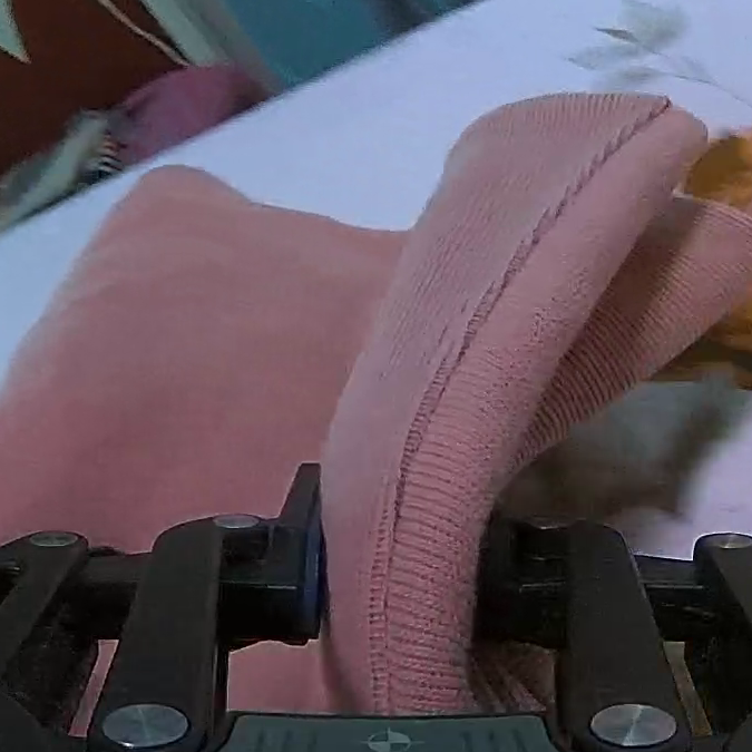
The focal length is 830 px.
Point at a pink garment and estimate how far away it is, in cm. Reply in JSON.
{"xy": [182, 105], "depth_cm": 140.8}
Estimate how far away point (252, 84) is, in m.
1.47
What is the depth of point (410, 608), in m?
0.09
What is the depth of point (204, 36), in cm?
143.3
